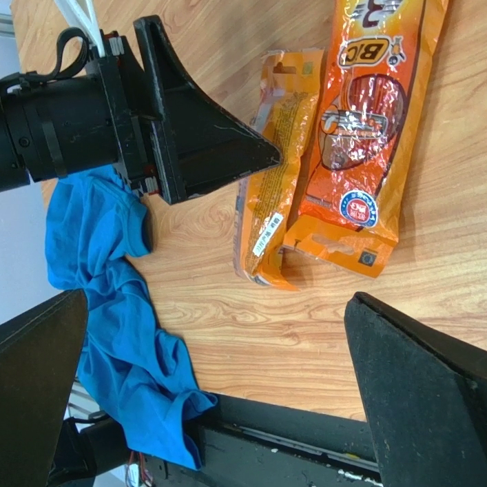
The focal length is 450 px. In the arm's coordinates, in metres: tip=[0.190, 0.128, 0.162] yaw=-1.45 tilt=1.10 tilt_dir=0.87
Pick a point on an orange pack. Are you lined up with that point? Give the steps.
Orange pack: pixel (387, 29)
Spot straight below the gripper: (443, 247)
Gap right in the picture ~ -0.024 m
Gap up in the picture ~ 0.112 m
Picture right, in the arm's axes = (cos(yaw), sin(yaw)) = (cos(-1.45), sin(-1.45)) = (0.121, -0.993)
Picture up, in the arm's axes = (-sin(yaw), cos(yaw)) = (0.993, 0.121)
Move = gap right * picture right + gap up * picture up = -0.024 * (0.121, -0.993) + 0.112 * (0.993, 0.121) = (0.108, 0.037) m
Goal = tip + move = (0.190, 0.128) + (0.108, 0.037) = (0.298, 0.165) m
Distance to move = sqrt(0.108**2 + 0.037**2) = 0.114 m
Lined up (within 0.02 m)? 0.114 >= 0.02, so no
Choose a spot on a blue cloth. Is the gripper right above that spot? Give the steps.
Blue cloth: pixel (136, 369)
Spot straight below the gripper: (443, 247)
Gap right in the picture ~ -0.360 m
Gap up in the picture ~ -0.201 m
Picture right, in the arm's axes = (cos(yaw), sin(yaw)) = (cos(-1.45), sin(-1.45)) = (0.121, -0.993)
Picture up, in the arm's axes = (-sin(yaw), cos(yaw)) = (0.993, 0.121)
Move = gap right * picture right + gap up * picture up = -0.360 * (0.121, -0.993) + (-0.201) * (0.993, 0.121) = (-0.243, 0.333) m
Goal = tip + move = (0.190, 0.128) + (-0.243, 0.333) = (-0.053, 0.461) m
Distance to move = sqrt((-0.243)**2 + 0.333**2) = 0.412 m
Lined up (within 0.02 m)? 0.412 >= 0.02, so no
